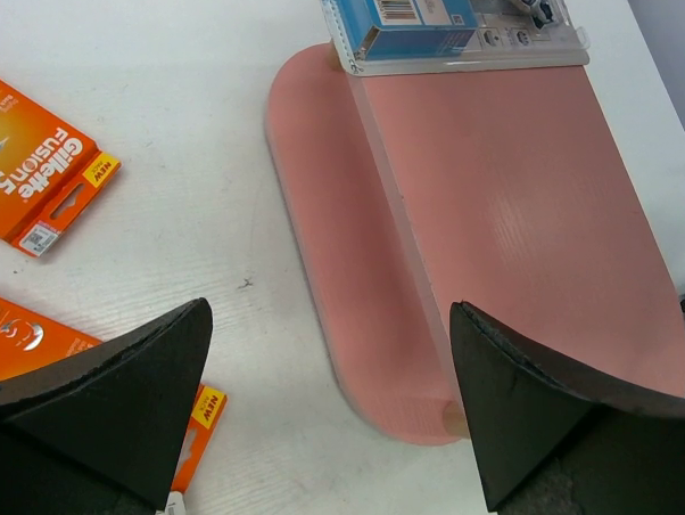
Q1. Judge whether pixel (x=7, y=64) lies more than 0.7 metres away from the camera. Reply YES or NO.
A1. NO.

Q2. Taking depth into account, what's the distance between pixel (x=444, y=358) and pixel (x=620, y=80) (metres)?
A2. 0.635 metres.

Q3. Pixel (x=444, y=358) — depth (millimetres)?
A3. 232 millimetres.

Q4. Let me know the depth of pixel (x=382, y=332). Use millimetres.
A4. 394 millimetres.

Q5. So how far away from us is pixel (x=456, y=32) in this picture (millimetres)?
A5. 251 millimetres.

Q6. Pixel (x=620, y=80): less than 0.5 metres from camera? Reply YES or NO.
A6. NO.

